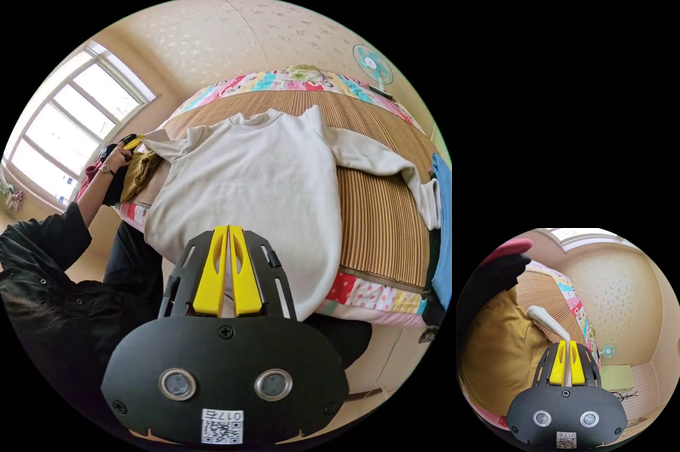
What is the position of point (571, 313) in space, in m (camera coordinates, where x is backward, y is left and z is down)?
(-0.706, -0.041, -0.321)

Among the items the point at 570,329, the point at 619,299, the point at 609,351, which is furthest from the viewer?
the point at 609,351

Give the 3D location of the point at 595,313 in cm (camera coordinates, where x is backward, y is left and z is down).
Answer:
(-125.8, -56.8, -61.9)

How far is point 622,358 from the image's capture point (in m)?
1.665

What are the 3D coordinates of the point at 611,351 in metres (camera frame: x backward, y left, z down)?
(-1.357, -1.011, 0.232)

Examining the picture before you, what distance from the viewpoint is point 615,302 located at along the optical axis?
97.0 cm

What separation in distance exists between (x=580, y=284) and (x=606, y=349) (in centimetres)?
155.8

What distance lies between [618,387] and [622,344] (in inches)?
53.31

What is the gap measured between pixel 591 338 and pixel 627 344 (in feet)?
3.862

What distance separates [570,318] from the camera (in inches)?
25.60

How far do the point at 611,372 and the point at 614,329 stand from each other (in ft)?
4.906

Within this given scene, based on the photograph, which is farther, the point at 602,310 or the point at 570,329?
the point at 602,310

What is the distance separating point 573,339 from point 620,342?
61.43 inches

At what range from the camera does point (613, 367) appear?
6.244 feet

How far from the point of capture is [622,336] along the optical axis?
1308mm

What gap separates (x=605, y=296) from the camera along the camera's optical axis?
3.228 ft

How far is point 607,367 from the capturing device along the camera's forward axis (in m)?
2.016

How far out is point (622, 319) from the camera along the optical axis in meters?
1.098

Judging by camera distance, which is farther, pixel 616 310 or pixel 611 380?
pixel 611 380

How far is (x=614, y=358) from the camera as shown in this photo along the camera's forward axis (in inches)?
69.90

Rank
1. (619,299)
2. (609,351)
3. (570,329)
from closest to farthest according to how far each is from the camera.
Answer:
(570,329)
(619,299)
(609,351)

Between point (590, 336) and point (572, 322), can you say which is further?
point (590, 336)

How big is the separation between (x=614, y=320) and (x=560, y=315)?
4.268 feet
